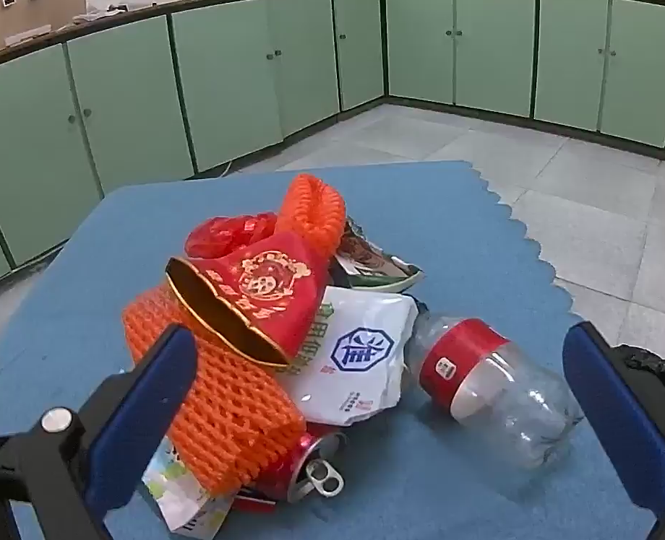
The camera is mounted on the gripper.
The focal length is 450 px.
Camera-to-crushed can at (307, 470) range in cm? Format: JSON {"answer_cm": 23.1}
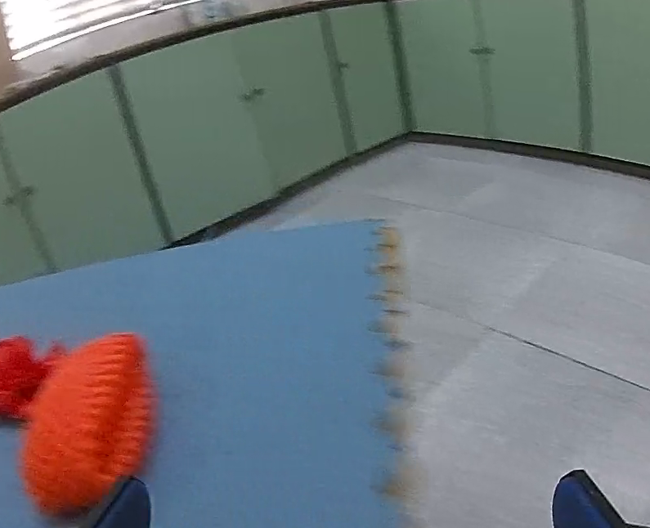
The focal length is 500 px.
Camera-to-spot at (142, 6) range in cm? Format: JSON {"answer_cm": 197.9}
